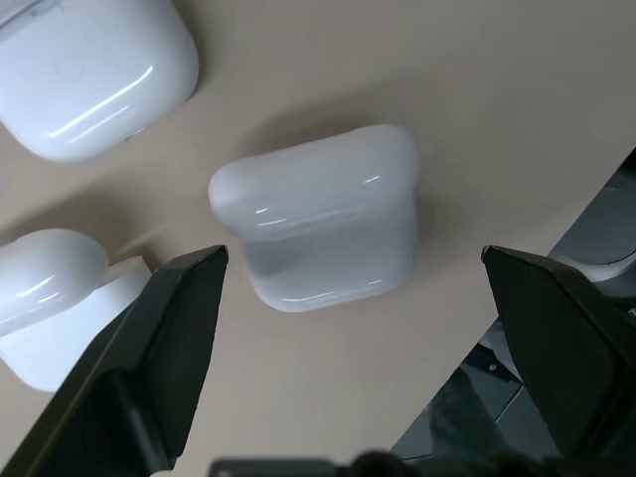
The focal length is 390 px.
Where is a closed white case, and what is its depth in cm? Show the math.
Location: (318, 229)
Edges: (240, 245), (414, 199)
Apparent size = sqrt((414 - 240)^2 + (245 - 199)^2) = 180 px
Actual size: about 4.8 cm
Distance = focal length * actual size / apparent size = 390 * 4.8 / 180 = 10.4 cm
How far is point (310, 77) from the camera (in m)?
0.103
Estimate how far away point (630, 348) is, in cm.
6.0
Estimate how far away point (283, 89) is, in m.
0.104
